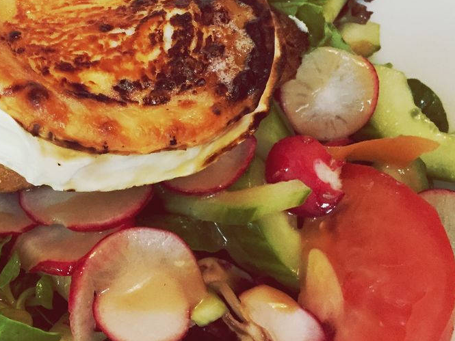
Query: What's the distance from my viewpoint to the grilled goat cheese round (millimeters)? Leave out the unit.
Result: 210
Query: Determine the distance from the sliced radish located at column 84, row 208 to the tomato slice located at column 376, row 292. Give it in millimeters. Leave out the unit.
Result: 82
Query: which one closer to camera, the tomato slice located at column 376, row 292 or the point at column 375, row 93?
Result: tomato slice located at column 376, row 292
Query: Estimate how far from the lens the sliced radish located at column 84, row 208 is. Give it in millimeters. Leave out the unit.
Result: 231
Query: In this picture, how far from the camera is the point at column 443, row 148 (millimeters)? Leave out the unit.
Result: 245
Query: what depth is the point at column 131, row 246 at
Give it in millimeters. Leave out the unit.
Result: 225
